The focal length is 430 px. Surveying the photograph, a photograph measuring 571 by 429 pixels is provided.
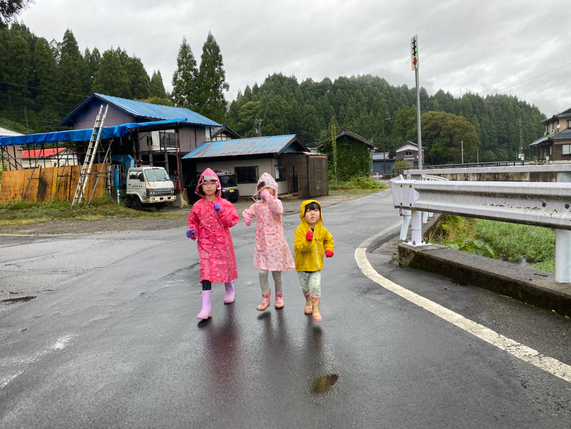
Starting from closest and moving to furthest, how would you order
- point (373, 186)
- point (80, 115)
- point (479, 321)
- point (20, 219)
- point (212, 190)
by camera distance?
point (479, 321)
point (212, 190)
point (20, 219)
point (80, 115)
point (373, 186)

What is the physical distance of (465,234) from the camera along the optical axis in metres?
8.80

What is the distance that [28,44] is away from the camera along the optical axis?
63.8 metres

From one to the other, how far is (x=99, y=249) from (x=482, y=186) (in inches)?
295

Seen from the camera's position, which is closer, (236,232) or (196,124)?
(236,232)

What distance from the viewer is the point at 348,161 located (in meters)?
39.3

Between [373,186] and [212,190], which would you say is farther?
[373,186]

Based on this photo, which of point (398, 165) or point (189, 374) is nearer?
point (189, 374)

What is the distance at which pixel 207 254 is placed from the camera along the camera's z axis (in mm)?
4484

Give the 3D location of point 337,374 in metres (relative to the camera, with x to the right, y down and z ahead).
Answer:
(0.34, 1.05, 2.80)

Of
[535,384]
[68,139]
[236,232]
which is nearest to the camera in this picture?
[535,384]

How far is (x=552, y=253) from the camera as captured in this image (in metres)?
7.84

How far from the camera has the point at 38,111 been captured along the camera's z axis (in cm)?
5903

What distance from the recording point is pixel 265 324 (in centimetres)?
390

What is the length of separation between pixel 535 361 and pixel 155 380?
98.7 inches

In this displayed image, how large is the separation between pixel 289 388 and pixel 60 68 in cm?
7012

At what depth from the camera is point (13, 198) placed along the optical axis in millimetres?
22641

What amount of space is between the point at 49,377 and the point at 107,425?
3.12 ft

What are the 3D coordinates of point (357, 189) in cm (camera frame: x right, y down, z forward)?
(605, -213, 3594)

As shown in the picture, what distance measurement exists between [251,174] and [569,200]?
25.5 m

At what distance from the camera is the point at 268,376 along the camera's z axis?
285 centimetres

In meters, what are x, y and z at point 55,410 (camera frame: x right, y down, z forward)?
(-1.35, 1.15, 2.52)

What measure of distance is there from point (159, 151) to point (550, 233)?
842 inches
